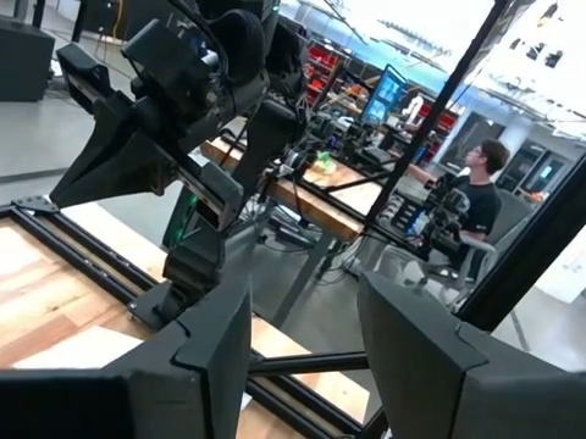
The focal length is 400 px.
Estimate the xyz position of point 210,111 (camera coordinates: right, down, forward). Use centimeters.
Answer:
(-6.7, -8.8, 32.0)

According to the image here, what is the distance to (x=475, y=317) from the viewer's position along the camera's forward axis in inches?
18.55

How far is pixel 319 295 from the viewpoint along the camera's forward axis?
2.623 m

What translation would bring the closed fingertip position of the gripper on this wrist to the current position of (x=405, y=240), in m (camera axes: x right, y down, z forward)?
(0.489, 0.074, 1.649)

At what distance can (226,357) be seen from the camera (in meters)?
0.070

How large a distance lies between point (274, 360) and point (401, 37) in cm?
389.2

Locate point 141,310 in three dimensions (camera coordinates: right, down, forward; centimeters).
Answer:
(-25.4, 15.2, 64.7)

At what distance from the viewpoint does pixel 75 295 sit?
63.0 cm

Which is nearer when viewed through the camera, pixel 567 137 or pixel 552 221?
pixel 552 221

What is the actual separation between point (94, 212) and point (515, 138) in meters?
4.216

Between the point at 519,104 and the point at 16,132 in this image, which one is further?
the point at 519,104

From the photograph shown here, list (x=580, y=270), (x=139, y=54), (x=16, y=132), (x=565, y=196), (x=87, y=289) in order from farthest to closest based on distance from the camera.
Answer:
(x=580, y=270)
(x=16, y=132)
(x=87, y=289)
(x=565, y=196)
(x=139, y=54)

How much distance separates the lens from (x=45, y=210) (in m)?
0.762

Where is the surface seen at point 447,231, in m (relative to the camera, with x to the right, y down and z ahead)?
(0.637, 0.048, 1.660)

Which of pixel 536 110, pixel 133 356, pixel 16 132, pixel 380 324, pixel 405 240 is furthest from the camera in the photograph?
pixel 536 110

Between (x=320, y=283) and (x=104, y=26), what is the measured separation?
3187 mm

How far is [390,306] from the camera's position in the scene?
83 millimetres

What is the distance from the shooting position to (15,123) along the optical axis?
9.530 ft

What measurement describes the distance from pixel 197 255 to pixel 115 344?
0.173 m

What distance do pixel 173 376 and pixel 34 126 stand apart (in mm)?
3665

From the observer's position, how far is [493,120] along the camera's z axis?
13.269 ft

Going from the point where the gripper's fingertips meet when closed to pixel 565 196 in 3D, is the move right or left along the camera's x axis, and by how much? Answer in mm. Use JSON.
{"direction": "right", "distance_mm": 271}

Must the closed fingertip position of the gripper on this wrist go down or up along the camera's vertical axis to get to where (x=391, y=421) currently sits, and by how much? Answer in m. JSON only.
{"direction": "down", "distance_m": 0.023}

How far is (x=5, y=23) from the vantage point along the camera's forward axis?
9.192 ft

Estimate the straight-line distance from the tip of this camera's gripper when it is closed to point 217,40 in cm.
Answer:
27.1

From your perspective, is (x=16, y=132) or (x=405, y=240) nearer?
(x=405, y=240)

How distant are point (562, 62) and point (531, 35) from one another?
366 millimetres
